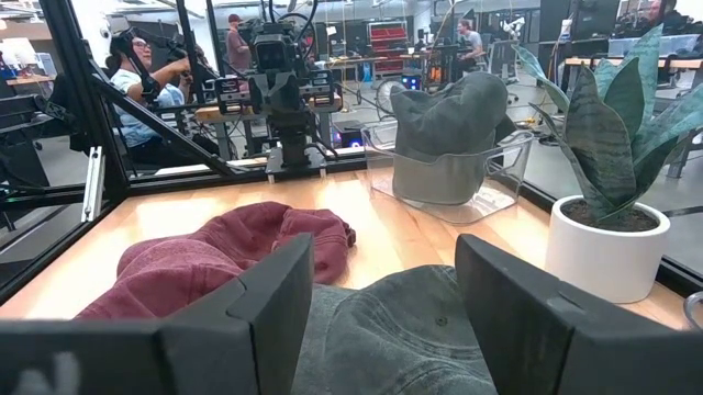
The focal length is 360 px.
Q: Which way must you shift to be aligned with the cloth near column 171, row 268: left or right?
(a) right (b) left
A: b
Q: Vertically, in the tool's frame, how far is it from the tool tip's line to the cloth near column 171, row 268?
(a) up 102 mm (b) down 102 mm
A: b
Q: How far away along the pointing direction is the cloth near column 171, row 268 from the gripper fingertips?
(a) 159 mm (b) 65 mm (c) 102 mm
A: a
